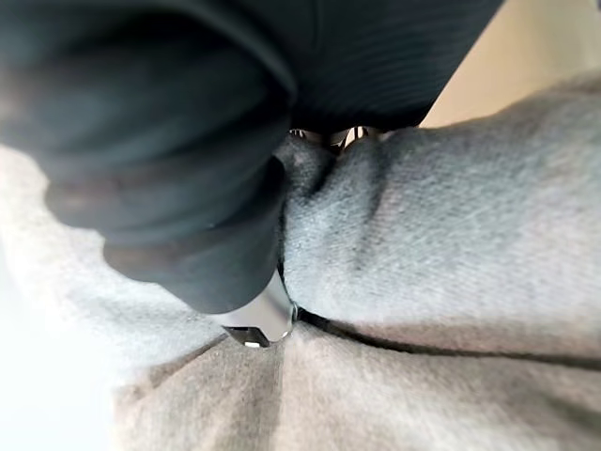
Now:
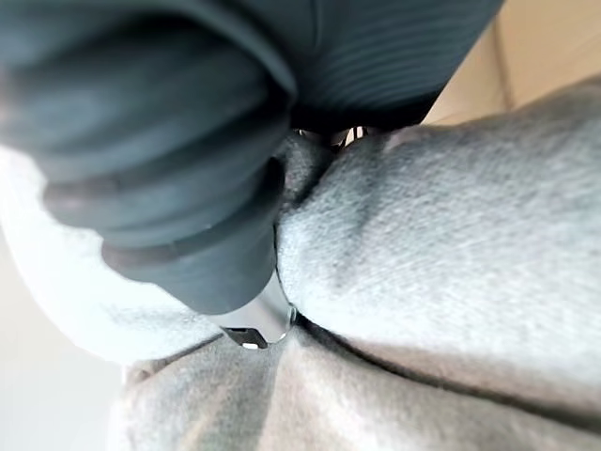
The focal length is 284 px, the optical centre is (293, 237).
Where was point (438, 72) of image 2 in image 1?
on the gripper
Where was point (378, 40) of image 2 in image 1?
on the gripper
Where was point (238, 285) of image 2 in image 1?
moved
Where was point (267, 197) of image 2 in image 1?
on the gripper
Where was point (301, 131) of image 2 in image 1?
on the gripper
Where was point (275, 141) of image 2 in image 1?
on the gripper
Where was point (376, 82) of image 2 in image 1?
on the gripper
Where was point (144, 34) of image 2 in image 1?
on the gripper
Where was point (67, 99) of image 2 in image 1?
on the gripper
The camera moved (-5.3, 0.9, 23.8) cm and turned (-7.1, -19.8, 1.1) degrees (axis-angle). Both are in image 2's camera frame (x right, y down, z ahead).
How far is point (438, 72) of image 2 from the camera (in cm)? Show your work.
Same point in image 1: it moves with the camera, so can't triangulate
Depth by eye ≈ 7.6 cm
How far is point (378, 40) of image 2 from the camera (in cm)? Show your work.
Same point in image 1: it moves with the camera, so can't triangulate
Depth by eye ≈ 6.0 cm
